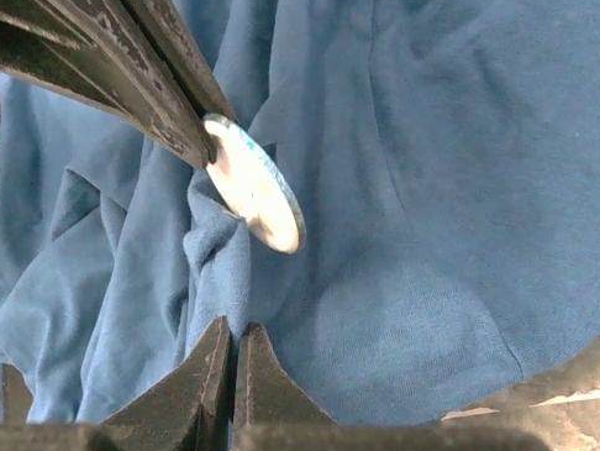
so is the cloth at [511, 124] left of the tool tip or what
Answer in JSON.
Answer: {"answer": false}
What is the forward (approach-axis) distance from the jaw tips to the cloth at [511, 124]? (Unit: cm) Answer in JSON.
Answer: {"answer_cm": 6.8}
